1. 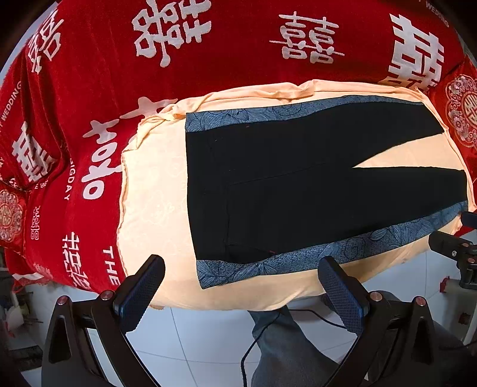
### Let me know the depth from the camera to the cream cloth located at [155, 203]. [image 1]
35.3 centimeters.

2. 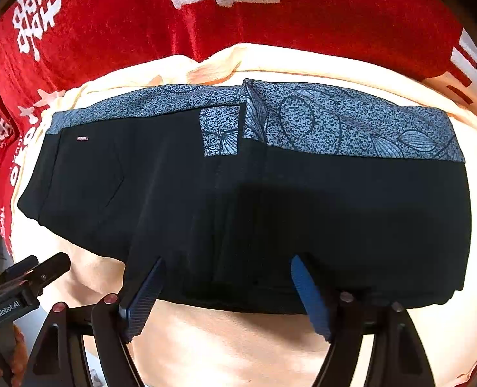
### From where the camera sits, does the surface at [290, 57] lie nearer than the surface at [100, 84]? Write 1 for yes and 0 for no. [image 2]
1

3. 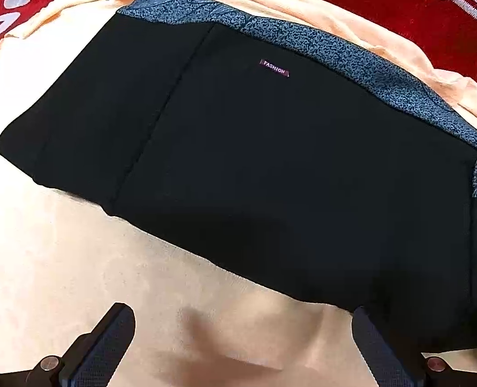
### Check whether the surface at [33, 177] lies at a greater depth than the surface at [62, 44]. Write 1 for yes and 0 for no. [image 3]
0

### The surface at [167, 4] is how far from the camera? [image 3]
18.6 centimeters.

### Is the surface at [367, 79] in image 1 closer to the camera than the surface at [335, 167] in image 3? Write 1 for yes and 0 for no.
0

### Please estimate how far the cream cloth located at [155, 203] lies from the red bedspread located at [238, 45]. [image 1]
38.3 centimeters.

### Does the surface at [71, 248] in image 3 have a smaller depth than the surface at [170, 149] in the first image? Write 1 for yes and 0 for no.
1

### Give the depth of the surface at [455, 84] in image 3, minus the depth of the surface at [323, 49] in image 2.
3.3 centimeters.

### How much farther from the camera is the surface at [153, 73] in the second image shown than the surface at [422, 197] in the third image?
4.5 centimeters.

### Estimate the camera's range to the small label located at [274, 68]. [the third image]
18.3 centimeters.

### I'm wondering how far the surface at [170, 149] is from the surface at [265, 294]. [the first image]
36.7 centimeters.

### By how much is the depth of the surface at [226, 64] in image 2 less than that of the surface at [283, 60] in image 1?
11.7 centimeters.

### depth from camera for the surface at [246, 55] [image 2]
20.3 centimeters.

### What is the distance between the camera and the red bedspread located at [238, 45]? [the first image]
28.3 centimeters.

